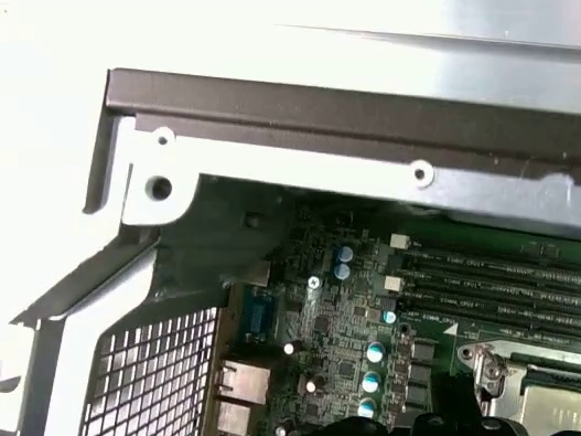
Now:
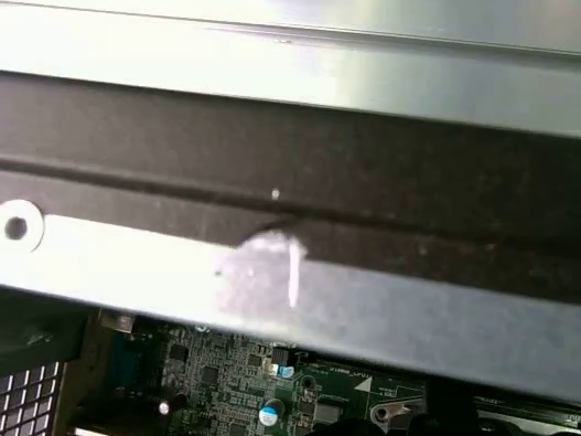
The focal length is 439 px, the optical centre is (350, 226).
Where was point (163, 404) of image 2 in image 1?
[288, 345]
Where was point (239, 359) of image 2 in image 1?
[346, 310]
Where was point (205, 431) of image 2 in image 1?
[318, 369]
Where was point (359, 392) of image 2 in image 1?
[448, 335]
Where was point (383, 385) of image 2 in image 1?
[467, 330]
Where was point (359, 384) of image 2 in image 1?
[447, 329]
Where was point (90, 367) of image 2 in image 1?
[232, 314]
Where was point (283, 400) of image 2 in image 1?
[384, 343]
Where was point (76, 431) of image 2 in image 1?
[227, 363]
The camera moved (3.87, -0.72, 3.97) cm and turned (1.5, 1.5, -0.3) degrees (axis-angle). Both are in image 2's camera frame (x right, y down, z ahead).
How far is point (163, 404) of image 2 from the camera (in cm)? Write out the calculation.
Same point in image 1: (288, 345)
Lens distortion: small
Corrected for the turn = (288, 345) rotated by (-1.5, -1.5, 0.3) degrees = (275, 358)
Disparity in x = 275 - 163 = 112 px
Pixels from centre = 275 - 350 = -75 px
Depth = (focal length · move right - pixels from centre · move ahead) / disparity = (439 · 3.87 - (-75) · 3.97) / 112 = (1698.93 - (-297.75)) / 112 = 1996.68 / 112 = 17.8 cm
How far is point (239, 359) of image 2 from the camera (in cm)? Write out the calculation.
Same point in image 1: (346, 310)
Lens distortion: small
Corrected for the turn = (346, 310) rotated by (-1.5, -1.5, 0.3) degrees = (334, 322)
Disparity in x = 334 - 239 = 95 px
Pixels from centre = 334 - 350 = -16 px
Depth = (focal length · move right - pixels from centre · move ahead) / disparity = (439 · 3.87 - (-16) · 3.97) / 95 = (1698.93 - (-63.52)) / 95 = 1762.45 / 95 = 18.6 cm
